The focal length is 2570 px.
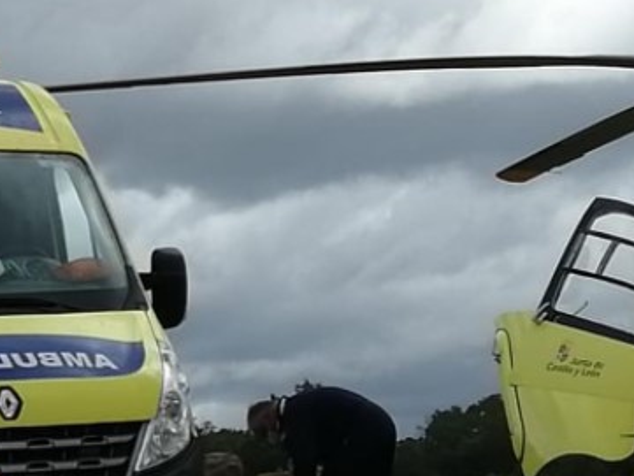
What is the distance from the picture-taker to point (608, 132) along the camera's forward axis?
54.0 feet

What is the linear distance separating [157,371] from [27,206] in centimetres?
119

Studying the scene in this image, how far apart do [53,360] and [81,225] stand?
1168mm

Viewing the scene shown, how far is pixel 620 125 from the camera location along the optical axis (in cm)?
1646

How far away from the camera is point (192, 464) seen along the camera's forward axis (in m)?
11.2

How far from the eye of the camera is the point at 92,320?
11.3m

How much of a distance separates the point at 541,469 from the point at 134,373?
5.26 m

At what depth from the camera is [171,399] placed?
36.6 feet

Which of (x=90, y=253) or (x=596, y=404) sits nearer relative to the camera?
(x=90, y=253)

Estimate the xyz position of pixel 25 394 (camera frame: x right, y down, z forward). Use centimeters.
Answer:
(-122, 65, 1072)

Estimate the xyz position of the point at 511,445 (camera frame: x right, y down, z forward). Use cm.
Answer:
(122, 130, 1618)

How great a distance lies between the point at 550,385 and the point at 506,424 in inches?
24.5

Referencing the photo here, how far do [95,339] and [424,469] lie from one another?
22627mm

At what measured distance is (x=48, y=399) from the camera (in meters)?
10.8

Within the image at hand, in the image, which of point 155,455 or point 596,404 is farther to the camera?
point 596,404

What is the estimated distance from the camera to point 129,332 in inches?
443

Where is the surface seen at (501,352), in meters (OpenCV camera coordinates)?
(1.16, 0.72, 16.21)

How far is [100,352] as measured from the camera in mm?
11016

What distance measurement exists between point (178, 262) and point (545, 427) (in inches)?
172

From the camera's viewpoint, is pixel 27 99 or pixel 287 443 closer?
pixel 27 99

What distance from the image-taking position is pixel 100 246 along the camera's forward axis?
38.8 ft
